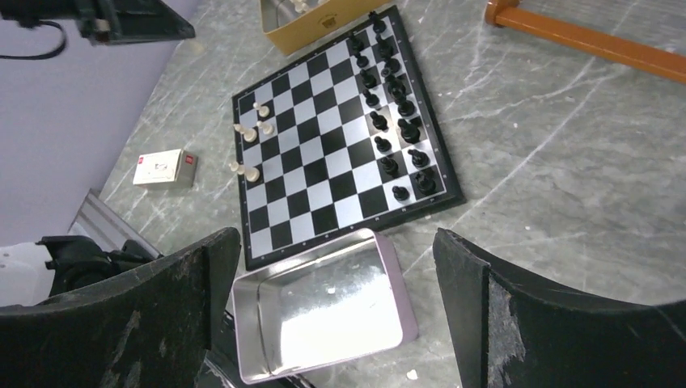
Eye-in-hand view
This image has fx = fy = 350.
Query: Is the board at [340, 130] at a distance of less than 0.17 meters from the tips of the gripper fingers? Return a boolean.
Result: false
